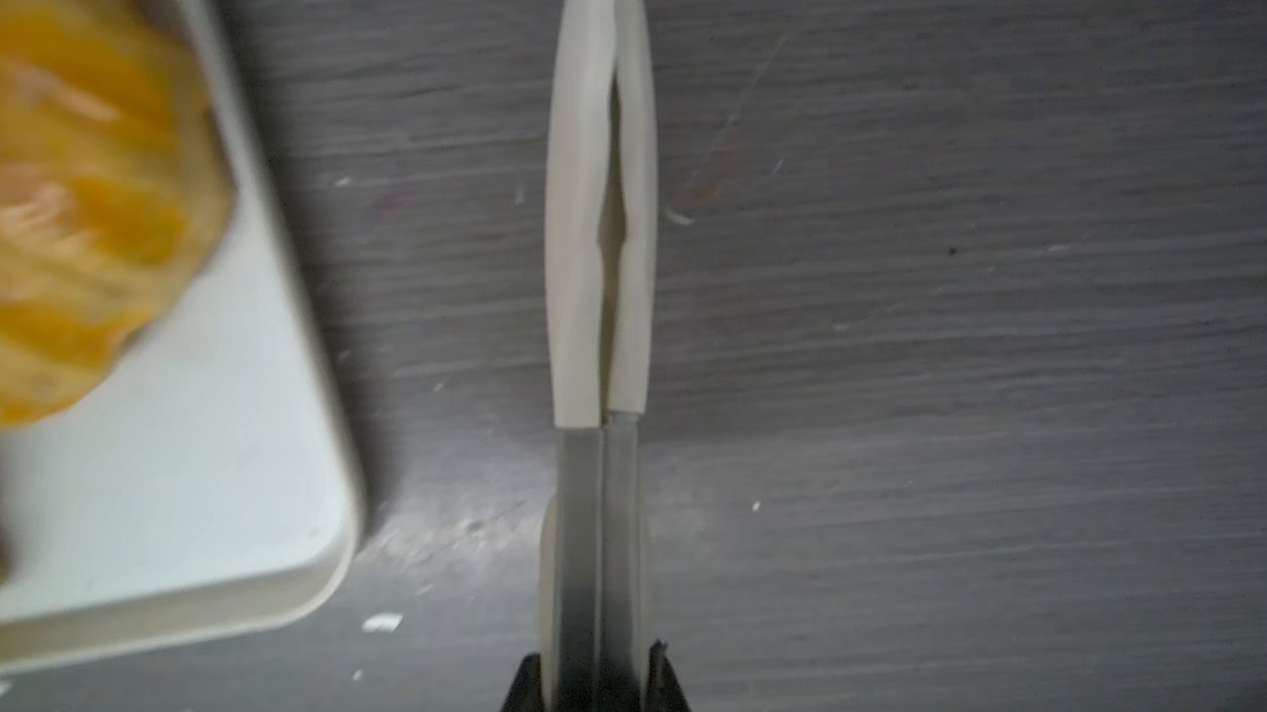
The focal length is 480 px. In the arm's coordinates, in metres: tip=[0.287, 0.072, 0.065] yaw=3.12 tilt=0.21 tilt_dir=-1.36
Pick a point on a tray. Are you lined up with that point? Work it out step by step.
Tray: at (169, 509)
Going straight down, the gripper lands at: (596, 534)
Gap right in the image ≈ -0.123 m
Gap up in the image ≈ 0.009 m
Image right, in the arm's axes = (cos(yaw), sin(yaw)) = (cos(3.12), sin(3.12)) = (-1.000, 0.022)
Image up, in the arm's axes = (-sin(yaw), cos(yaw)) = (-0.022, -1.000)
Move = gap right × image right + gap up × image up = -0.123 × (-1.000, 0.022) + 0.009 × (-0.022, -1.000) = (0.123, -0.012) m
New position = tip + move = (0.287, 0.072) + (0.123, -0.012) = (0.410, 0.060) m
Length of the move = √(0.123² + (-0.012)²) = 0.124 m
Lined up (within 0.02 m)? 0.124 ≥ 0.02, so no
